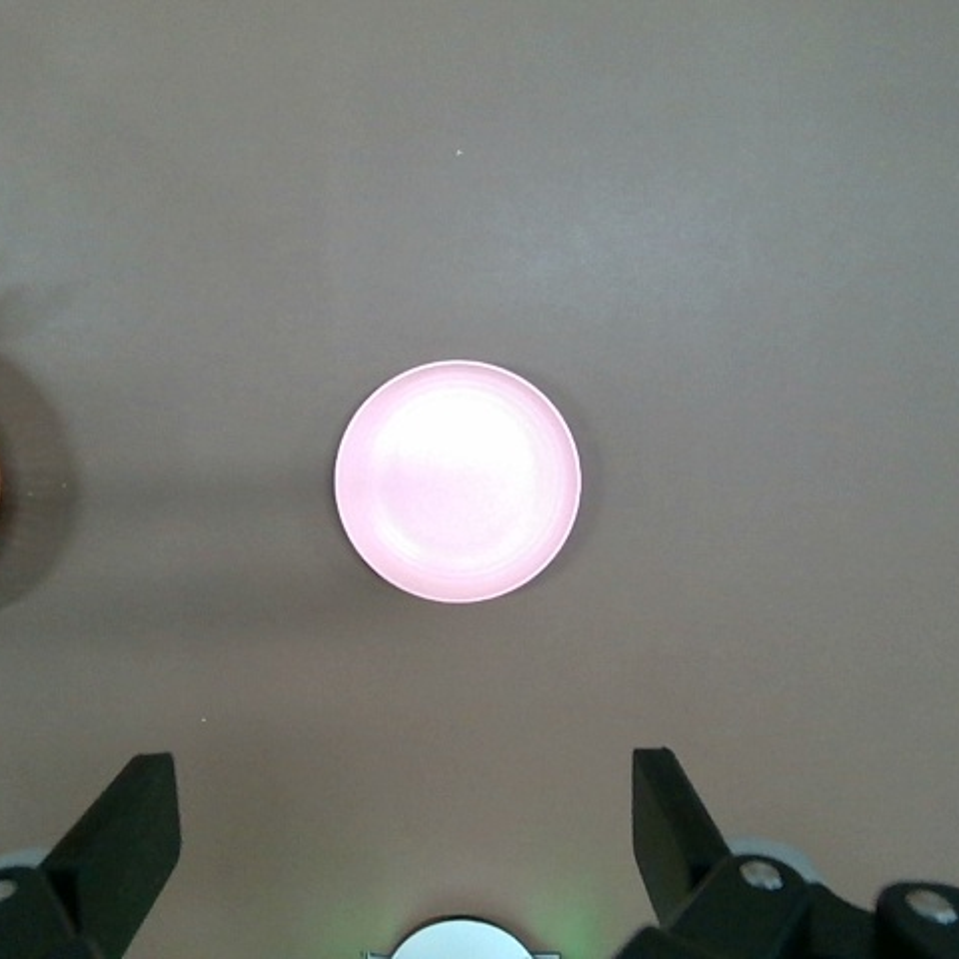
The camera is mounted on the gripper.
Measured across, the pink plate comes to 7.7 inches.
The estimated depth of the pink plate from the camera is 24.9 inches.
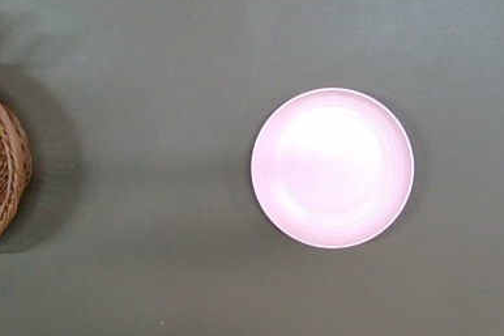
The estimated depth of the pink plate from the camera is 24.6 inches.
